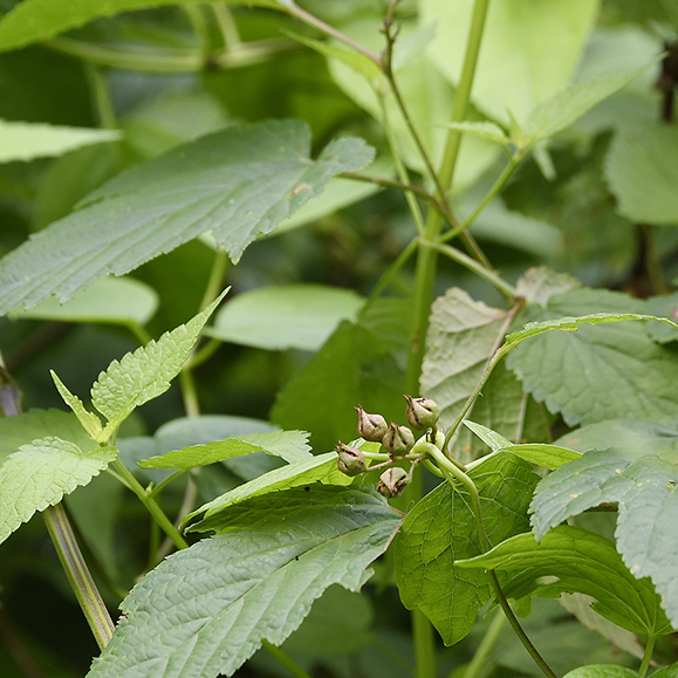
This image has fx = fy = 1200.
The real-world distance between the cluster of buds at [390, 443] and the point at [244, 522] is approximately 3.9 cm.
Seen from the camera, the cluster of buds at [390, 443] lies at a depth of 23.3 cm.
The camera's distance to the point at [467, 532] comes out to 24.8 cm.
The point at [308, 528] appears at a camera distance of 24.7 cm.
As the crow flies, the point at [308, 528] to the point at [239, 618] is 2.6 cm.
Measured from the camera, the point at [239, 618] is 22.9 cm away.
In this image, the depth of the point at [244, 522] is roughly 25.0 cm.
